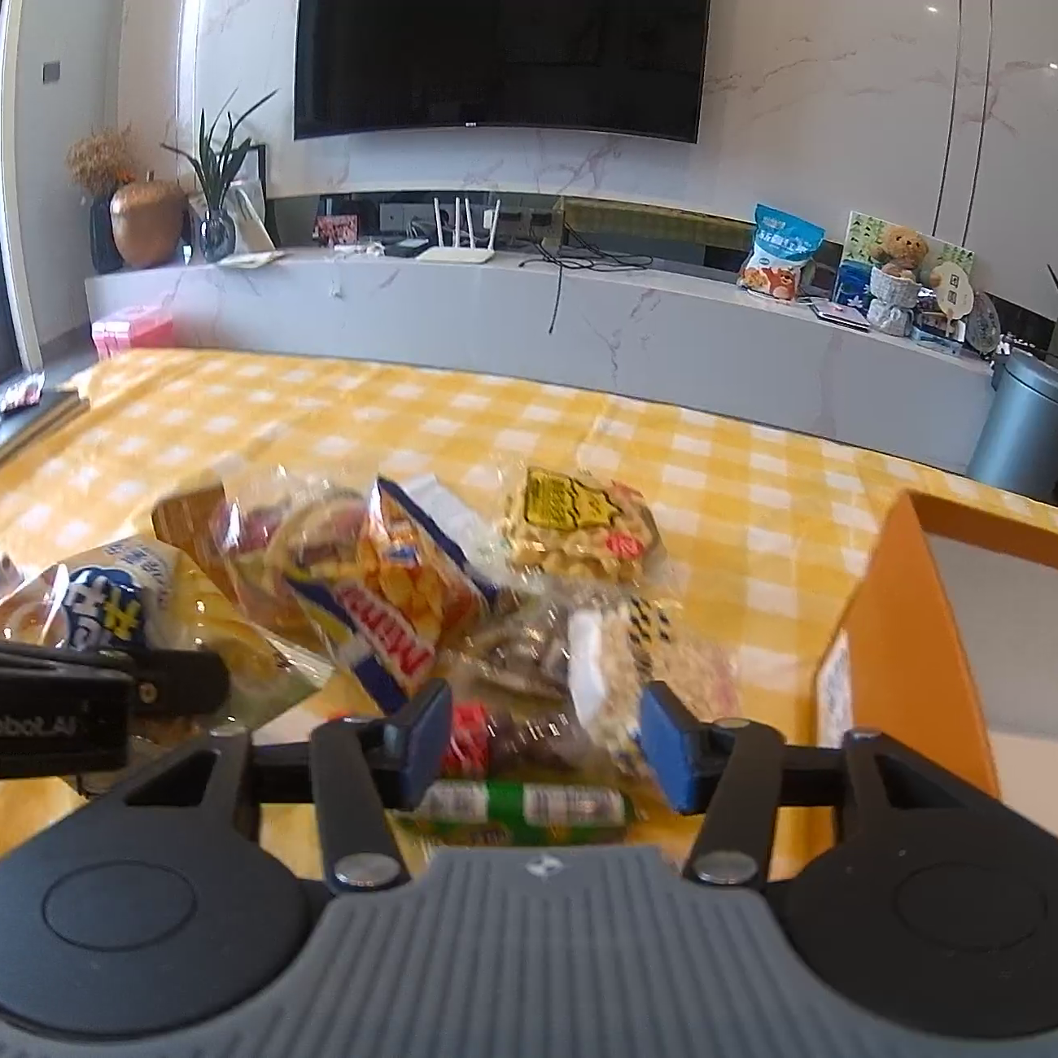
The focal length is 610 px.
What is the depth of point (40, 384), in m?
0.47
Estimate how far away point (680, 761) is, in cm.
9.2
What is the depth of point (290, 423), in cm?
45.2
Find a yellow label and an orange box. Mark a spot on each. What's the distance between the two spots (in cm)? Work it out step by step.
Yellow label: pixel (564, 504), depth ≈ 31.9 cm
Orange box: pixel (1038, 662), depth ≈ 21.4 cm
Difference in the image plane ≈ 23.4 cm
Depth difference = 31.9 − 21.4 = 10.5 cm
Total distance = √(difference in the image plane² + depth difference²) = √(23.4² + 10.5²) = 25.6 cm
